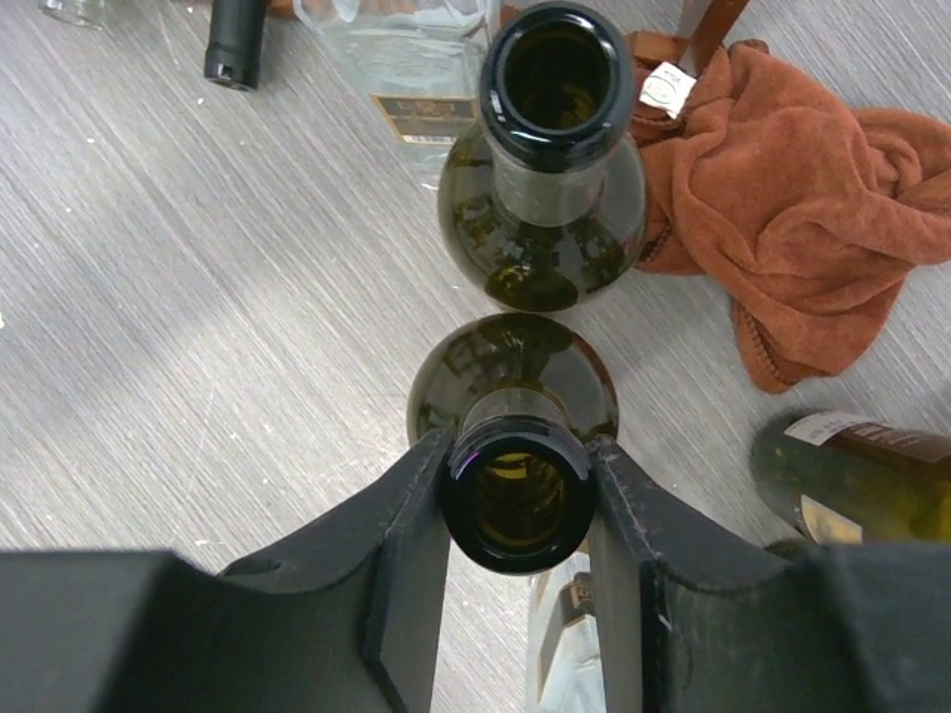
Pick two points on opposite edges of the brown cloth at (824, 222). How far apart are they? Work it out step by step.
True span ≈ 17.7 cm
Endpoints: (700, 81), (894, 302)
Apparent span = √((894 - 700)² + (302 - 81)²) = 294 px
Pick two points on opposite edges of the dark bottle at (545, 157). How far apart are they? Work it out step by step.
True span ≈ 6.3 cm
Endpoints: (448, 157), (639, 157)
Apparent span = 639 - 448 = 191 px
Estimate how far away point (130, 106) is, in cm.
39.7
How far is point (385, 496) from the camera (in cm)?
10.0
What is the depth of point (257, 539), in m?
0.41
